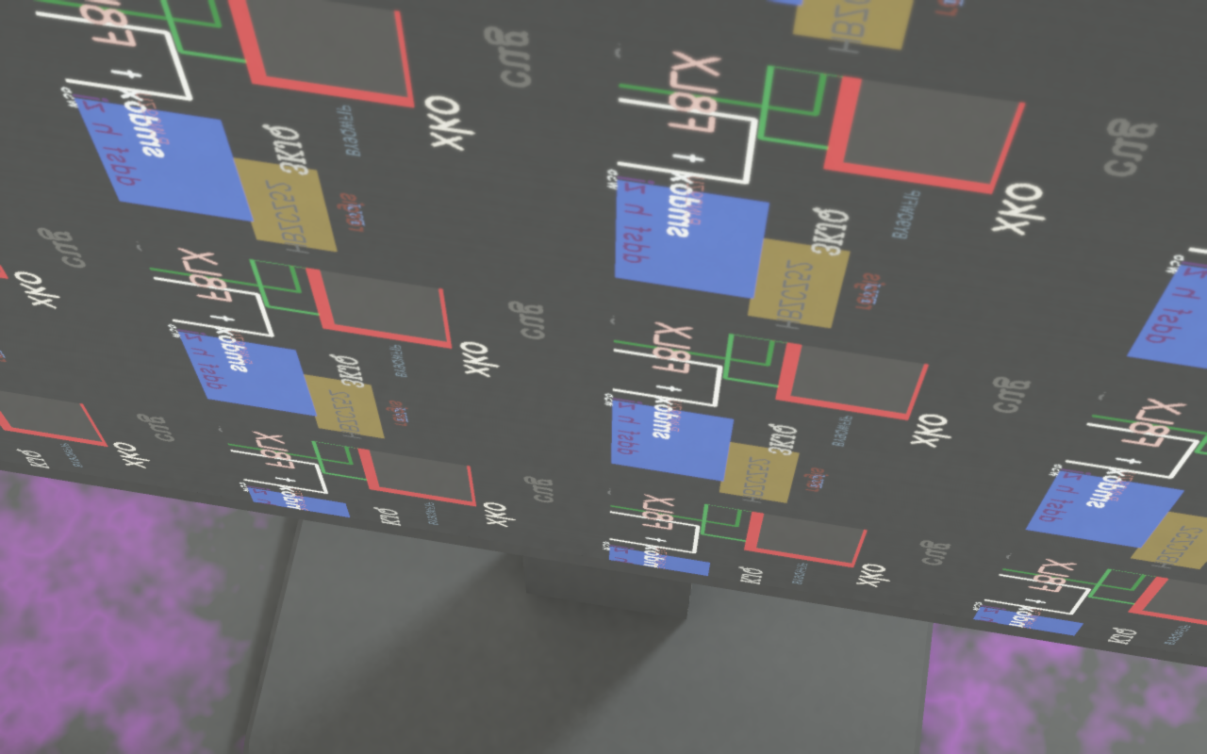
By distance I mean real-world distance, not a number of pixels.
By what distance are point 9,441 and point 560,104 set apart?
0.959ft

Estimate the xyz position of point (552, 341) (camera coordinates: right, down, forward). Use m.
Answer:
(-0.012, -0.008, 0.469)

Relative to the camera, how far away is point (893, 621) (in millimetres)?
681

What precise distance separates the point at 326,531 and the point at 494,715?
0.287ft

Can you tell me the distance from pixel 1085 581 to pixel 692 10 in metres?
0.273

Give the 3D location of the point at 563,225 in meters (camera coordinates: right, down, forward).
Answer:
(-0.008, -0.031, 0.416)

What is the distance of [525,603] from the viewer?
0.683 m

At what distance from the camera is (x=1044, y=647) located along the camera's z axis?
0.688 metres

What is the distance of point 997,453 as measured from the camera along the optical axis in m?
0.485

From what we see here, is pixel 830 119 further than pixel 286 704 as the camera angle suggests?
No

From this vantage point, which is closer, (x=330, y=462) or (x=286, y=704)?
(x=330, y=462)

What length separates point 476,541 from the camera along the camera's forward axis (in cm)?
61.3

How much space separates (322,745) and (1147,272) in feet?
1.195

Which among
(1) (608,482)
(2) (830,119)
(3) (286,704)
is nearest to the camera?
(2) (830,119)

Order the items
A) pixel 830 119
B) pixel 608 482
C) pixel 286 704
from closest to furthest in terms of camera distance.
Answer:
pixel 830 119
pixel 608 482
pixel 286 704

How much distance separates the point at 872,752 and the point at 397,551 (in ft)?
0.569

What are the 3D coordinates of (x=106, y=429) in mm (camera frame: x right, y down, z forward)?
(-142, 15, 576)

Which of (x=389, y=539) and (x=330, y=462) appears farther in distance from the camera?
(x=389, y=539)

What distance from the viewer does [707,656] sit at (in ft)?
2.218

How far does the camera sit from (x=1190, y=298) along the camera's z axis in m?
0.399

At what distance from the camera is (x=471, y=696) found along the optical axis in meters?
0.670

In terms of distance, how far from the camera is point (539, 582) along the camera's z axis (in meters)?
0.672

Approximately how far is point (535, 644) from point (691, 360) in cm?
23.6
